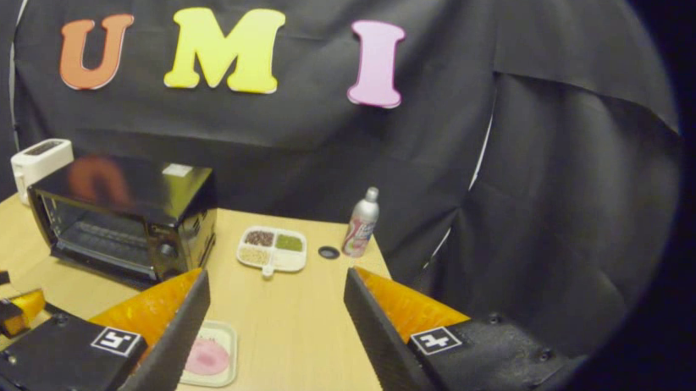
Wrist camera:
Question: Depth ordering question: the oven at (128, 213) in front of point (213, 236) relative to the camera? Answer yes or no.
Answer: Yes

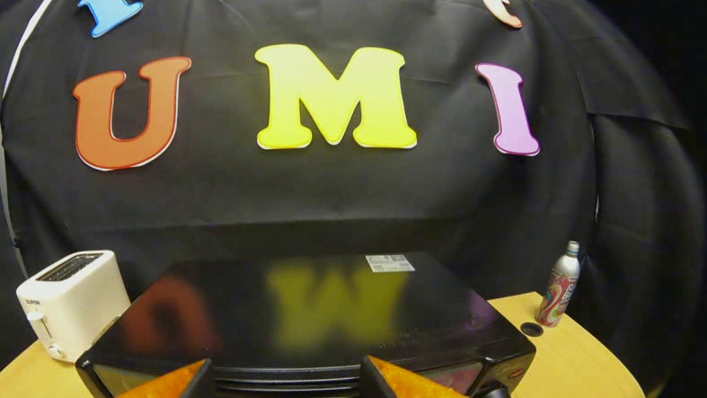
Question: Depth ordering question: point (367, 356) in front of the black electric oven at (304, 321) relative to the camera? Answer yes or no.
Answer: Yes

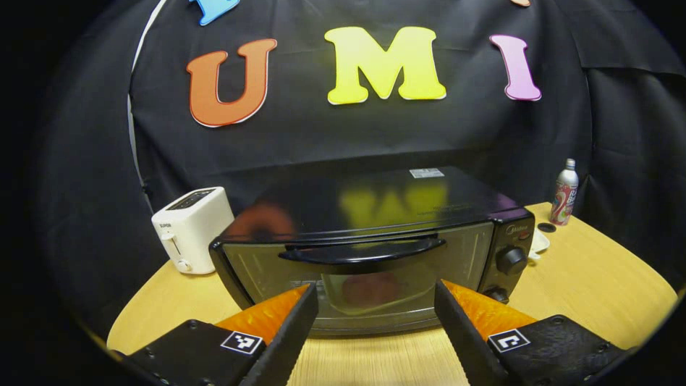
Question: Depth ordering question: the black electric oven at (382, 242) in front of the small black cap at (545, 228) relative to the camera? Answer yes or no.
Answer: Yes

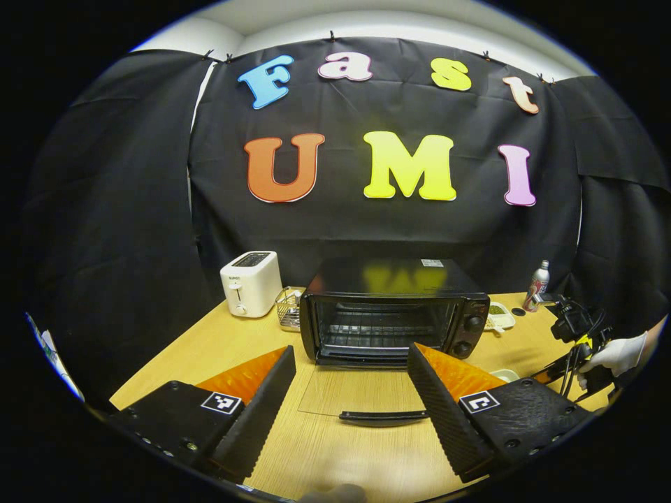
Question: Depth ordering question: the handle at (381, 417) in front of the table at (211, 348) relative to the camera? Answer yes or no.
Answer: Yes

